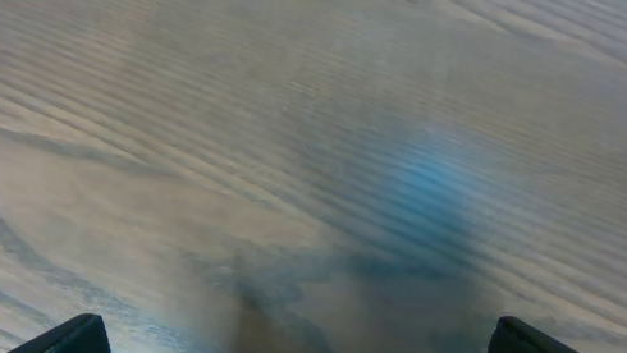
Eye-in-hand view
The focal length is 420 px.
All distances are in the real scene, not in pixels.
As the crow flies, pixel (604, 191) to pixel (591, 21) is 13.9 cm.
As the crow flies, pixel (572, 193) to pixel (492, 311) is 8.7 cm.
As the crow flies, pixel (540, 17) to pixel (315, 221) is 22.5 cm.
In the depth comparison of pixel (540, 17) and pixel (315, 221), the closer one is pixel (315, 221).
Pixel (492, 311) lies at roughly 19.8 cm from the camera.
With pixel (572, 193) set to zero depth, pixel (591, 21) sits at 6.9 cm.
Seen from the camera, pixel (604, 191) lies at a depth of 23.7 cm.
